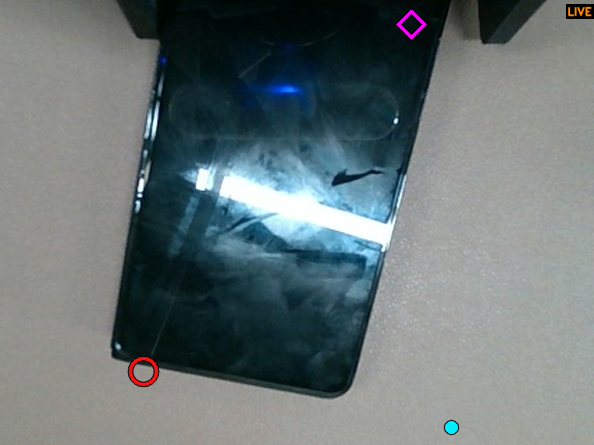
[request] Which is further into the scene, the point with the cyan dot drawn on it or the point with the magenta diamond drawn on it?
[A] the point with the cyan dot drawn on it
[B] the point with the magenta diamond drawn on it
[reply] [A] the point with the cyan dot drawn on it
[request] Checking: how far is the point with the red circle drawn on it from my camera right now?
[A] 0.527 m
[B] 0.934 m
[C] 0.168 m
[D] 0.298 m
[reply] [C] 0.168 m
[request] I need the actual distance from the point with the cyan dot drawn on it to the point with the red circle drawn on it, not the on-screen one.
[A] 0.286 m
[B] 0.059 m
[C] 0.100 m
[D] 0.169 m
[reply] [C] 0.100 m
